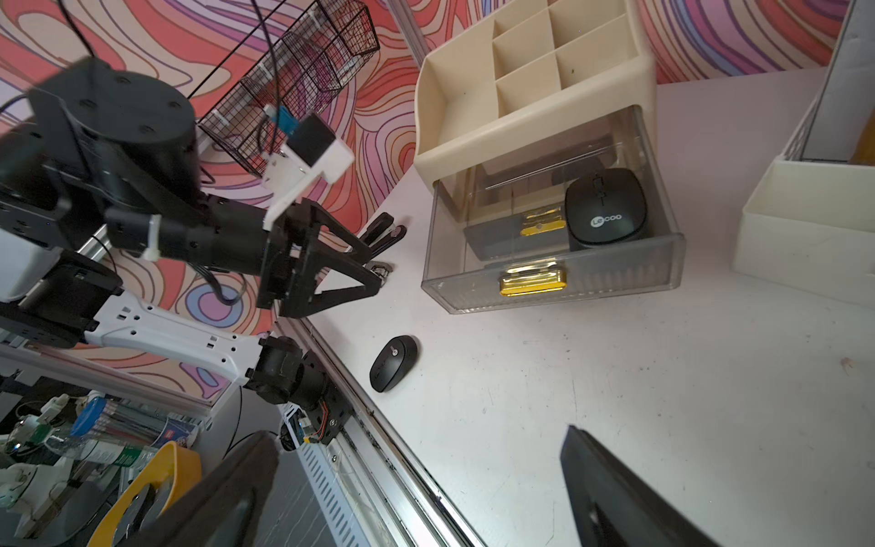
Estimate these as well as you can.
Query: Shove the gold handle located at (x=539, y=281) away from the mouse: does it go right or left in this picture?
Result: right
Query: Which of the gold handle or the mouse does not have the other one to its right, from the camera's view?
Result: the gold handle
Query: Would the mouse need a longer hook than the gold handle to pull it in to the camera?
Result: yes
